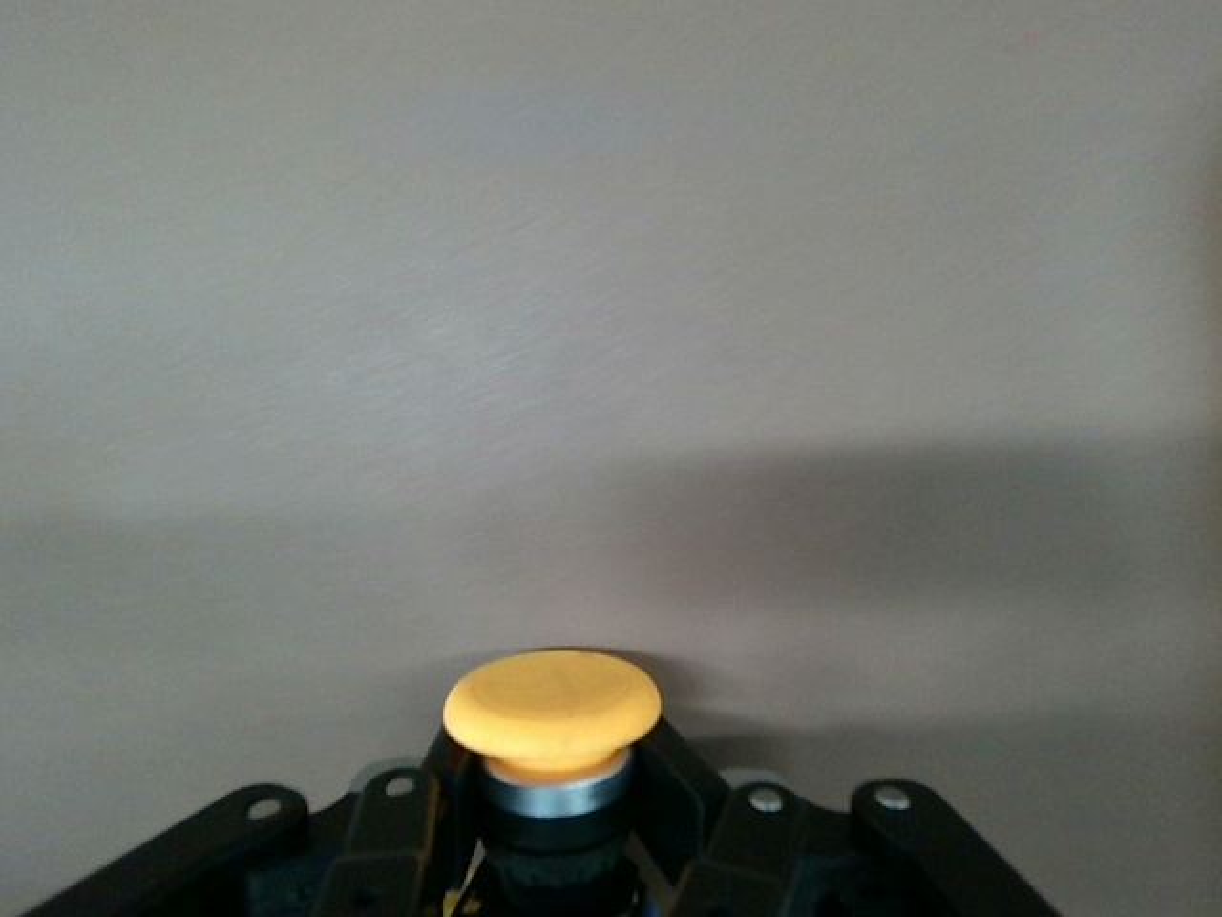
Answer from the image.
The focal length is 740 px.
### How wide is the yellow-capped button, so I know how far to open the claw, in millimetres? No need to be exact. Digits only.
39

